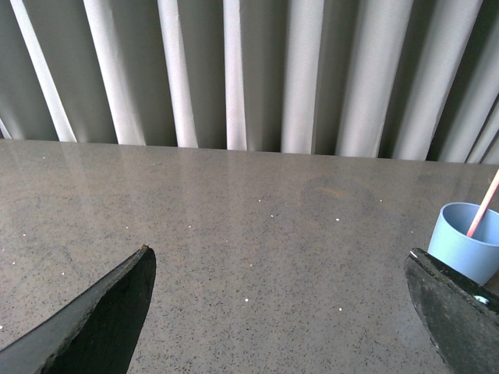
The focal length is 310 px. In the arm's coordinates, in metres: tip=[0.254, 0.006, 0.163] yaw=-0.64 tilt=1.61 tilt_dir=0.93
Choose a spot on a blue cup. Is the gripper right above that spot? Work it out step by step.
Blue cup: at (468, 245)
Going straight down, the gripper lands: below the picture
Gap right in the picture ~ 0.230 m
Gap up in the picture ~ 0.183 m
Picture right, in the arm's axes = (cos(yaw), sin(yaw)) = (cos(-0.64), sin(-0.64)) = (0.802, -0.597)
Picture up, in the arm's axes = (-sin(yaw), cos(yaw)) = (0.597, 0.802)
Move = gap right * picture right + gap up * picture up = 0.230 * (0.802, -0.597) + 0.183 * (0.597, 0.802) = (0.294, 0.009) m
Goal = tip + move = (0.254, 0.006) + (0.294, 0.009) = (0.548, 0.015) m
Distance to move = sqrt(0.294**2 + 0.009**2) = 0.294 m
Lined up (within 0.02 m)? 0.294 >= 0.02, so no
